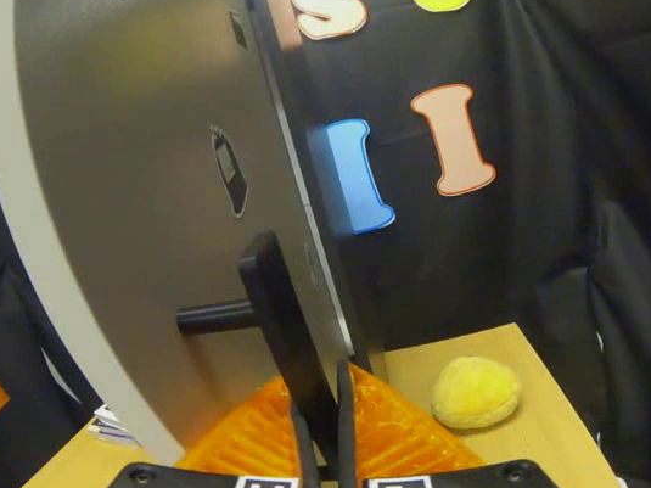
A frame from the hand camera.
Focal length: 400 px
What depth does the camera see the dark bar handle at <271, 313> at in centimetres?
11.4 cm

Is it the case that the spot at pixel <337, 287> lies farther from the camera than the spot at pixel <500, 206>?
no

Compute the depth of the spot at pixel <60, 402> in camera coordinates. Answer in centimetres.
87.3 cm

